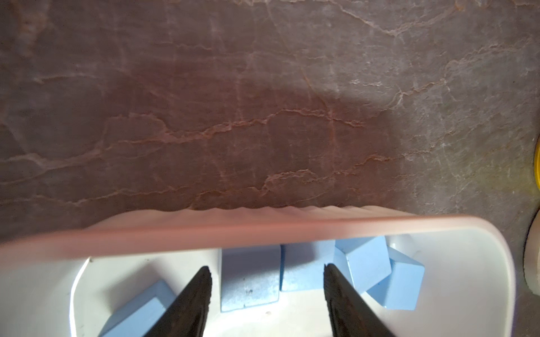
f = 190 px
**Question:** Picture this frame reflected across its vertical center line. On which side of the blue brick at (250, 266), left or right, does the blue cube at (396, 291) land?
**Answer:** left

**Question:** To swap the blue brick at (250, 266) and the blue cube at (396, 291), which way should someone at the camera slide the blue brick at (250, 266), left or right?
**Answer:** right

